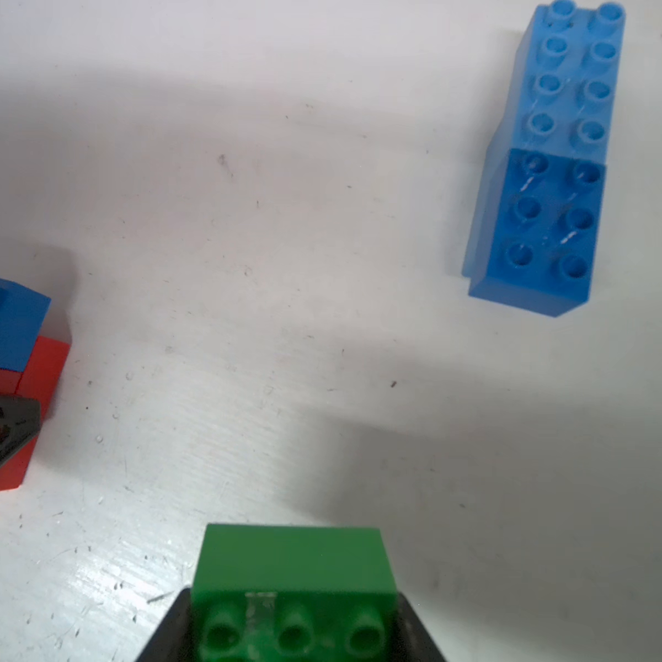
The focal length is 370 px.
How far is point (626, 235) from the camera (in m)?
0.141
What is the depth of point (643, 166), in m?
0.143
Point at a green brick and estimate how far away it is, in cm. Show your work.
Position in the image: (293, 589)
Opposite edges: (191, 593), (396, 593)
Apparent size = 396 - 191 = 205 px
Actual size ≈ 4.1 cm
Distance from the camera = focal length * actual size / apparent size = 370 * 4.1 / 205 = 7.4 cm
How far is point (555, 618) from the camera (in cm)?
13.2
